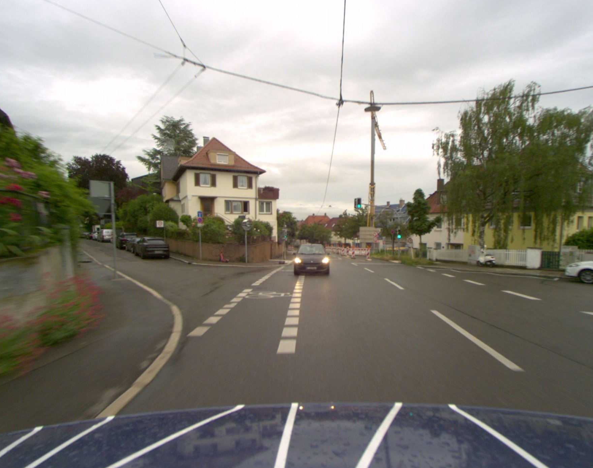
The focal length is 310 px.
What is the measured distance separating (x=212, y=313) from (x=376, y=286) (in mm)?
5797

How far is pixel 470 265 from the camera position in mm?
20930

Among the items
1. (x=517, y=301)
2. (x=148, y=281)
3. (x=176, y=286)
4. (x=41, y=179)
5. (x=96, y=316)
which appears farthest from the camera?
(x=148, y=281)

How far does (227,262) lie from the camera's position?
21.5 m

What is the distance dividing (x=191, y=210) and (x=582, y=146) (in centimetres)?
3108

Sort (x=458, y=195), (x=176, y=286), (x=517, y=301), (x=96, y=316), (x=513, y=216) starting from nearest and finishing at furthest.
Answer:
1. (x=96, y=316)
2. (x=517, y=301)
3. (x=176, y=286)
4. (x=458, y=195)
5. (x=513, y=216)

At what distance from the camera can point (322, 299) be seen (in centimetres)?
823

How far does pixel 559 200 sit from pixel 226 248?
2153 centimetres

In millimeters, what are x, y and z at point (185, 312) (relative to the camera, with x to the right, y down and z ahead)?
(-2638, 1885, 7184)

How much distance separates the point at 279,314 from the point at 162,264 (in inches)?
637

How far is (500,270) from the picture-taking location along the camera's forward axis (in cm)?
1763

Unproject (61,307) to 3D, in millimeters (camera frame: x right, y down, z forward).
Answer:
(-3968, 1239, 5087)

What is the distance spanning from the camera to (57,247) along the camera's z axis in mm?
7050

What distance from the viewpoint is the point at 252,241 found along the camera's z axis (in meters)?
23.0

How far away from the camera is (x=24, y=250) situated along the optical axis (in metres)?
5.02

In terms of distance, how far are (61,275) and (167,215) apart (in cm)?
2420

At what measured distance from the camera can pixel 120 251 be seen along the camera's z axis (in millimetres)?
29909

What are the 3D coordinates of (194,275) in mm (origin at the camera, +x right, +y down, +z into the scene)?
(-4882, 2017, 14557)

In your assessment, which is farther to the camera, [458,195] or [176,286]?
[458,195]

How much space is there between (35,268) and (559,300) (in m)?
11.9

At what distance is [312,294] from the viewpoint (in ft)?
29.5

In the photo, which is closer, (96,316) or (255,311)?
(96,316)
